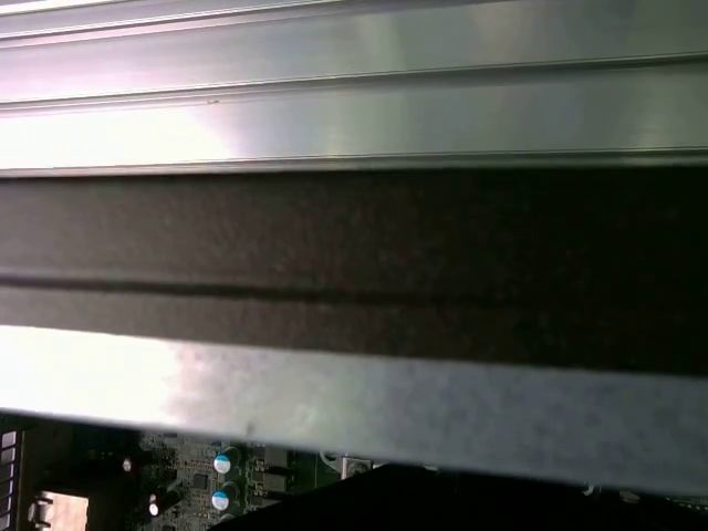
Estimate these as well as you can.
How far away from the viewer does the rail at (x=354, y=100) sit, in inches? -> 8 in.
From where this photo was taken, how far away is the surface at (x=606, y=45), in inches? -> 7 in.
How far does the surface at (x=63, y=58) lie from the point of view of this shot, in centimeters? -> 25 cm.
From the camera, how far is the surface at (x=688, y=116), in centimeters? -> 17 cm.
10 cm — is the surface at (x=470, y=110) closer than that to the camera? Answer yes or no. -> No.
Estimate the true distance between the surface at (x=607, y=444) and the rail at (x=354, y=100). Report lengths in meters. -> 0.20 m.
